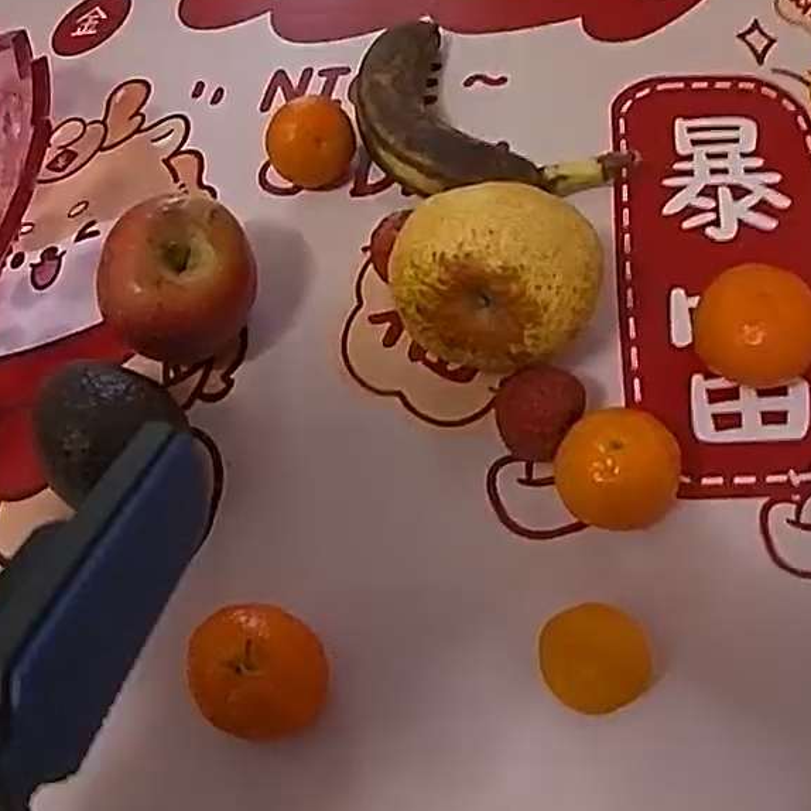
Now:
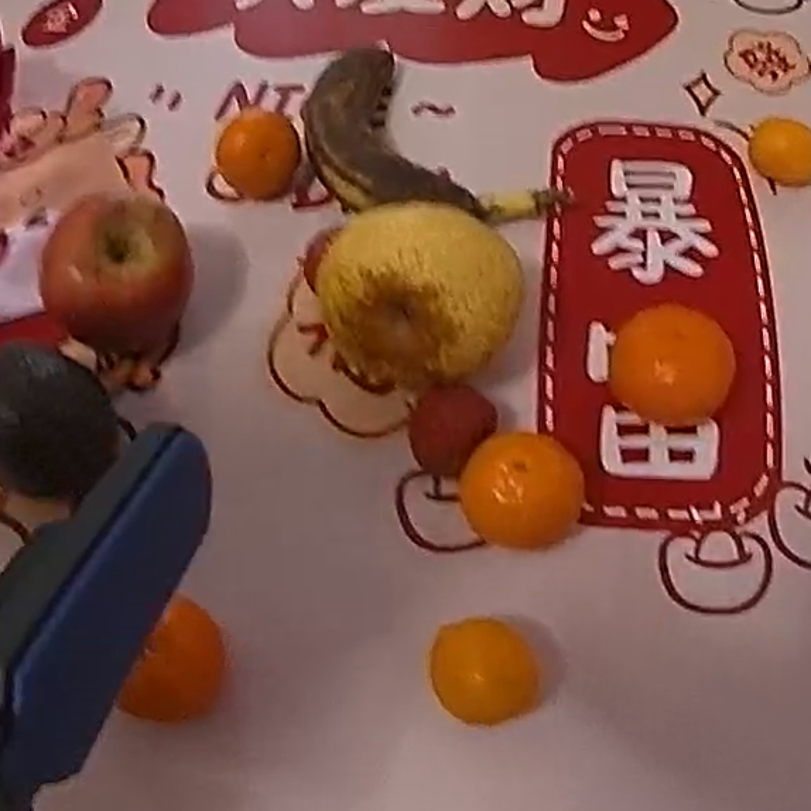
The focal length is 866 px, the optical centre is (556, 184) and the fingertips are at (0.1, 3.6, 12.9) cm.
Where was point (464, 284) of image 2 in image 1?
[543, 262]
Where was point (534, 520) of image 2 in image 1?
[633, 498]
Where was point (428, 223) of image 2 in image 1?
[500, 202]
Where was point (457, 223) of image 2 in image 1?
[528, 199]
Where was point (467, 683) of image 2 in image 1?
[579, 672]
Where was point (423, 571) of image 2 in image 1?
[523, 560]
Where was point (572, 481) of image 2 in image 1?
[669, 453]
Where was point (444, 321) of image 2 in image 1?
[527, 302]
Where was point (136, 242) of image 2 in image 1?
[195, 247]
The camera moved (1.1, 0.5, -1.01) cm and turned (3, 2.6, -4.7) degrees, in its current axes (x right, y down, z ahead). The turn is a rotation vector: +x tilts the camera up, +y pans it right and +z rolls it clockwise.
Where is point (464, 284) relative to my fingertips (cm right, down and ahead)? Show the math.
Match in image 1: (543, 262)
Lens distortion: small
With the camera's turn undone = (543, 262) rotated by (-3, -2.6, 4.7) degrees = (495, 305)
Disparity in x = 495 - 464 = 31 px
Pixels from centre = 495 - 556 = -61 px
Depth = (focal length * move right - pixels from centre * move ahead) / disparity = (866 * 1.1 - (-61) * (-1.01)) / 31 = (952.6 - 61.61) / 31 = 890.99 / 31 = 28.7 cm
Right of the camera = (x - centre x) * depth / focal length = (464 - 556) * 28.7 / 866 = -3.0 cm
Down from the camera = (y - centre y) * depth / focal length = (284 - 184) * 28.7 / 866 = 3.3 cm
Offset = (right, down, depth) - fingertips = (-3.0, 3.3, 28.7) - (0.1, 3.6, 12.9) = (-3.1, -0.3, 15.8) cm
Between the fingers? no
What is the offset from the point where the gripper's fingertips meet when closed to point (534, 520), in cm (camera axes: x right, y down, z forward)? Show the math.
Match in image 1: (633, 498)
Lens distortion: too large to triangulate
Estimated depth ~ 25.9 cm
Right of the camera ~ -0.7 cm
Down from the camera ~ 10.6 cm
Offset = (right, down, depth) - fingertips = (-0.7, 10.6, 25.9) - (0.1, 3.6, 12.9) = (-0.8, 7.0, 13.0) cm
Between the fingers? no
